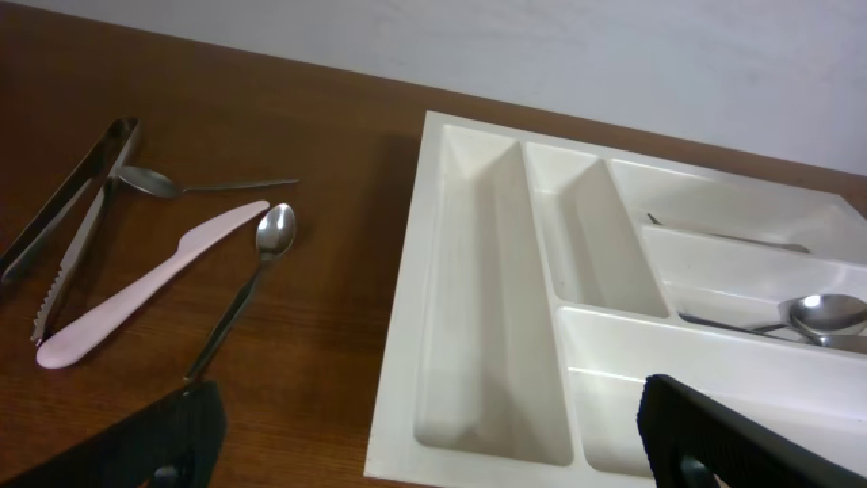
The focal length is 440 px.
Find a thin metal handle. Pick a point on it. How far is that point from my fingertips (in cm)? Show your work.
Where the fingertips would meet: at (431, 400), depth ≈ 9.5 cm
Thin metal handle: at (239, 304), depth ≈ 27.5 cm
Ahead = object depth − fingertip depth = 27.5 − 9.5 = 18.0 cm
Right of the fingertips ≈ -12.2 cm
Down from the fingertips ≈ 0.3 cm
Total distance = √(ahead² + right² + down²) = √(18.0² + (-12.2)² + 0.3²) = 21.7 cm
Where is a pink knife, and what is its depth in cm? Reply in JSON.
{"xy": [83, 334], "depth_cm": 23.4}
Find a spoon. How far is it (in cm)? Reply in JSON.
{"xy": [275, 232], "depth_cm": 30.7}
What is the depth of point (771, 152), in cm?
63.4
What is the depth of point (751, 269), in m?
0.365
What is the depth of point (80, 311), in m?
0.252
